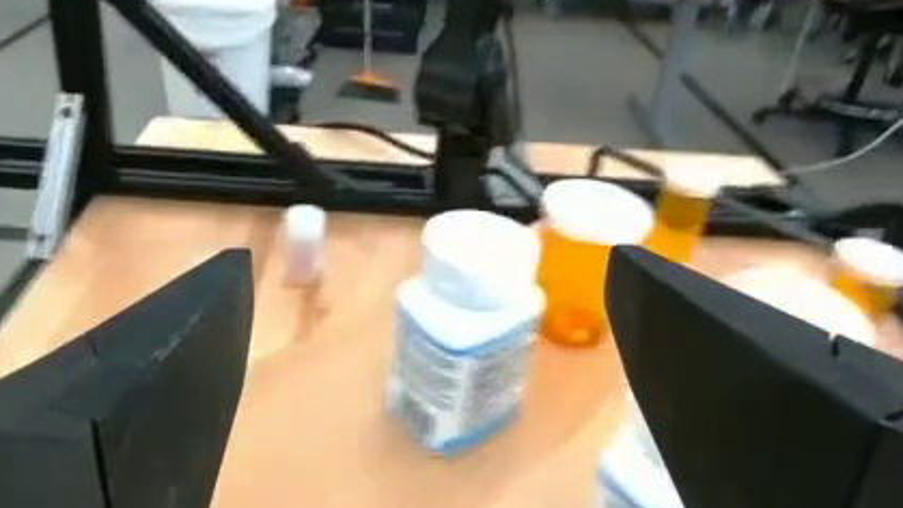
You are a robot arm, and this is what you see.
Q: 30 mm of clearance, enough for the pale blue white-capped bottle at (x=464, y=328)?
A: No
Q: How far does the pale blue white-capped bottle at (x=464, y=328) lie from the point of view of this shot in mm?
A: 234 mm
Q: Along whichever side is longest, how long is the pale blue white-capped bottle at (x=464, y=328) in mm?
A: 90 mm
